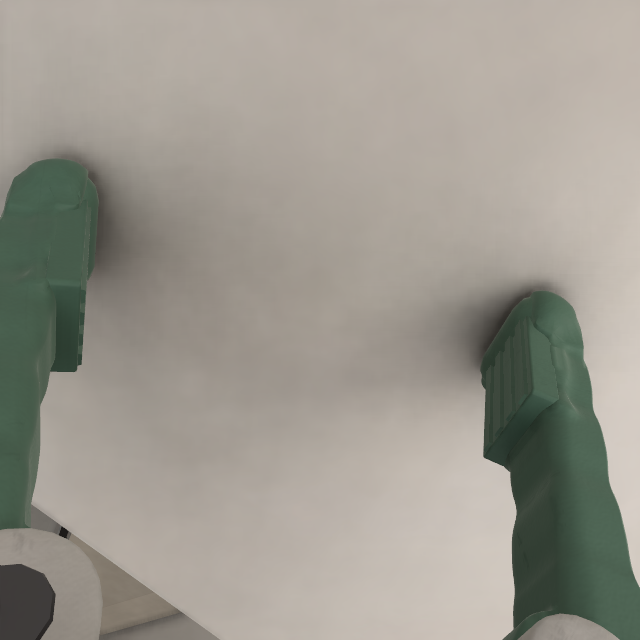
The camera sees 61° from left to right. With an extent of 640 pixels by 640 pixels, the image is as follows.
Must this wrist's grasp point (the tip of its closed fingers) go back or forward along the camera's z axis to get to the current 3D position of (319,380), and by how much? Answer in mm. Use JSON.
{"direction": "forward", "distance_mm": 21}

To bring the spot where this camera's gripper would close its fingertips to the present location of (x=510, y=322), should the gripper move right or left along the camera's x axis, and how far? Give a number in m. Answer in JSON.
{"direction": "right", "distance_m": 0.050}

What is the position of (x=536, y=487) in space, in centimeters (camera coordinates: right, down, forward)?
(4.0, 3.1, 9.9)

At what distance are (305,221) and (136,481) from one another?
4.42 inches

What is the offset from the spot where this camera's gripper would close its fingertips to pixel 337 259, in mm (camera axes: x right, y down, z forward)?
(7, -4, -3)

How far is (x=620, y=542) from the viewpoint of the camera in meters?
0.083

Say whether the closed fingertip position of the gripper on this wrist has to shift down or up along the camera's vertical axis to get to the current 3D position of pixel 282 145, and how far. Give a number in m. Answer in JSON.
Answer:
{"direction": "up", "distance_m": 0.027}

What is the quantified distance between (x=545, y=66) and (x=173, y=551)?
0.653 ft

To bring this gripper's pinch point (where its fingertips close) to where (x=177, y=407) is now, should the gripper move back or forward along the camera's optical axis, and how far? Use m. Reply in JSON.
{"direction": "forward", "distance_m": 0.027}

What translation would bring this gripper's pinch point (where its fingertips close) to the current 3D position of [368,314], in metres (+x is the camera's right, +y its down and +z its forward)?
(0.015, 0.009, 0.007)

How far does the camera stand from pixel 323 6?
0.101m

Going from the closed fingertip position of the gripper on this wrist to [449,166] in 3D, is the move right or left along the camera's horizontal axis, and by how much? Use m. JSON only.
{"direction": "right", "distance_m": 0.031}

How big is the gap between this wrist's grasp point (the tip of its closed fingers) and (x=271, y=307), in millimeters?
14

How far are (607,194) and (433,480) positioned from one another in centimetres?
10.6

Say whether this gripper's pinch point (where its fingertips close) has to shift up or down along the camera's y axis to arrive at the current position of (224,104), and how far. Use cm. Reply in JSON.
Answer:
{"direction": "up", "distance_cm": 3.4}

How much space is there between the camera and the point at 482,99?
0.363ft

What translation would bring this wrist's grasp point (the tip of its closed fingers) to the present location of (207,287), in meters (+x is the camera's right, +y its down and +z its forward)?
(-0.026, 0.002, 0.002)

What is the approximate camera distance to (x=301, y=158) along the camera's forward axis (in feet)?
0.386

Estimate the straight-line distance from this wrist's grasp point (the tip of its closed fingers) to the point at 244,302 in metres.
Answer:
0.019

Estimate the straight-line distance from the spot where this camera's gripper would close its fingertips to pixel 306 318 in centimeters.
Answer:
1.3
